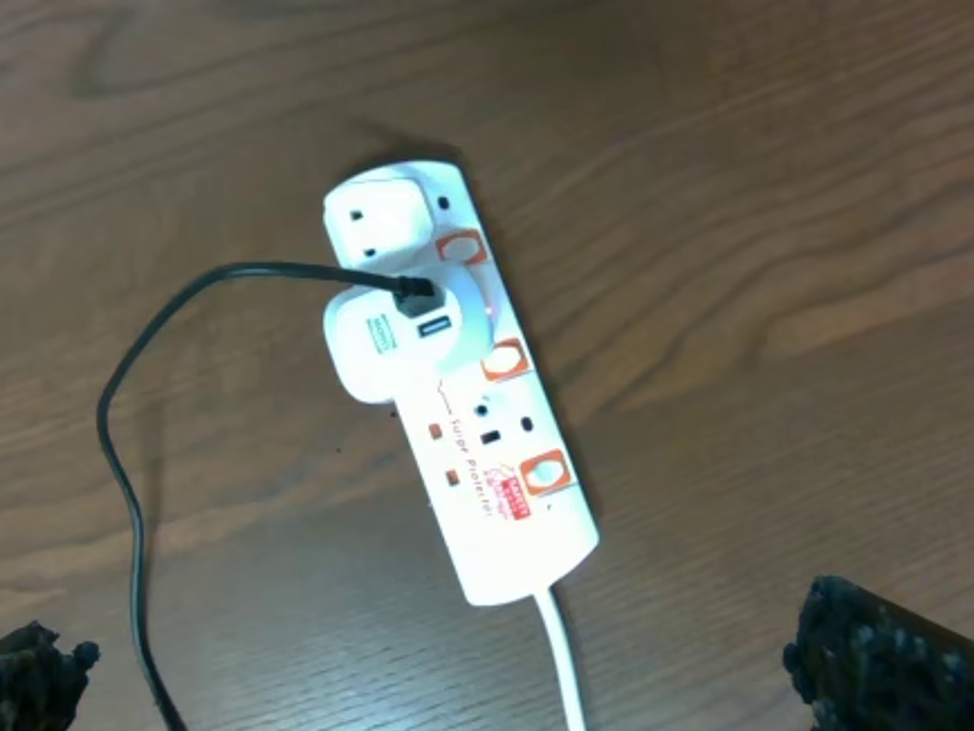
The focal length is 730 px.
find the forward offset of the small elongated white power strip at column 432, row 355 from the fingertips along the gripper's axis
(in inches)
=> Looks like 8.1 in.
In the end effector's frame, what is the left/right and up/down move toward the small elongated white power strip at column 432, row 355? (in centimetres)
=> To center the small elongated white power strip at column 432, row 355 on the tool axis, the gripper moves 1.1 cm right and 3.6 cm down.
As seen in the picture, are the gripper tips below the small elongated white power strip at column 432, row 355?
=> Yes.
